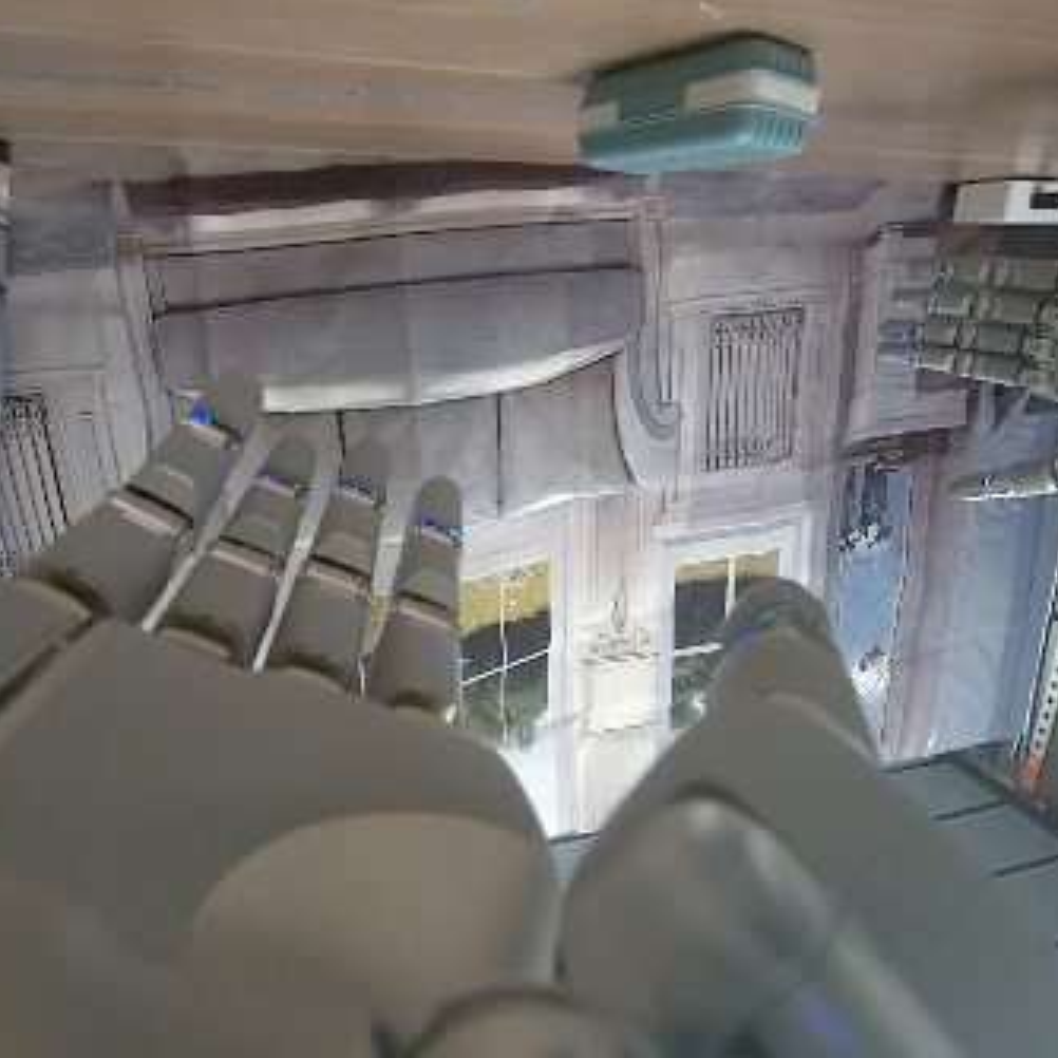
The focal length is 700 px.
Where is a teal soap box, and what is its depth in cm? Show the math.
Pixel: (714, 106)
Opposite edges: (576, 124), (814, 90)
Span in the image = √((814 − 576)² + (124 − 90)²) = 240 px
Actual span ≈ 13.0 cm
Distance = focal length × actual span / span in the image = 700 × 13.0 / 240 = 37.9 cm
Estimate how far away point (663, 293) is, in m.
0.879
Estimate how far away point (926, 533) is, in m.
1.117
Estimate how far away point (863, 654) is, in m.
1.121
